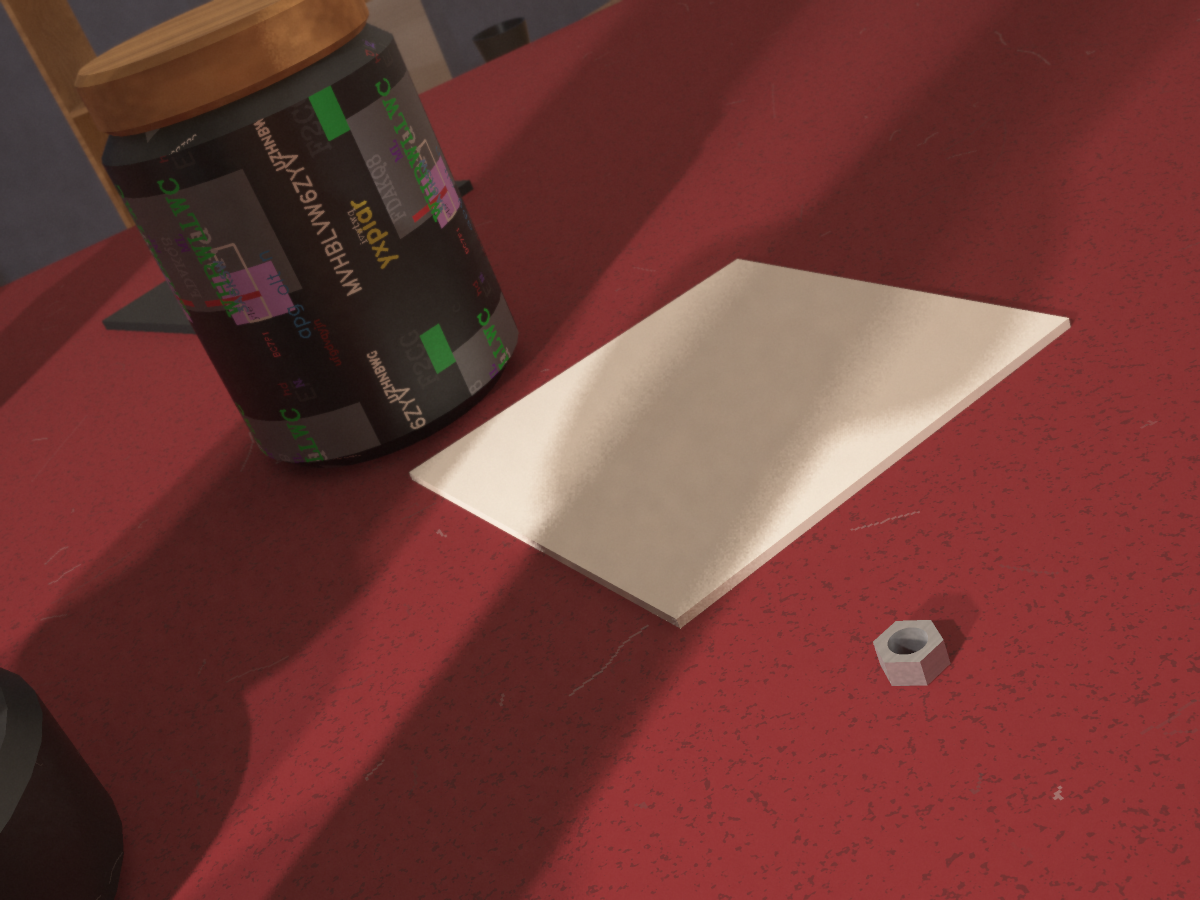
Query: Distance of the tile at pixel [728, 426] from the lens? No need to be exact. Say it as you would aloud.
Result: two hundred ninety-three millimetres
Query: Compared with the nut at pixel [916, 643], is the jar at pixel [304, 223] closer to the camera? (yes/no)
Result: no
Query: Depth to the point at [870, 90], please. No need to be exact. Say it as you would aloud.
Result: four hundred fifty-seven millimetres
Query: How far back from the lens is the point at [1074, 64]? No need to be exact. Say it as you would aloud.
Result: four hundred eleven millimetres
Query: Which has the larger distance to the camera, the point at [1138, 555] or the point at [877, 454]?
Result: the point at [877, 454]
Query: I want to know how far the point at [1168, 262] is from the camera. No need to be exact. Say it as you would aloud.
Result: two hundred ninety-one millimetres
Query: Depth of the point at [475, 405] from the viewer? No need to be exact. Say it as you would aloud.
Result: three hundred fifty-three millimetres
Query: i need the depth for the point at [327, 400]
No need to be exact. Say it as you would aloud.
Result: three hundred thirty-two millimetres
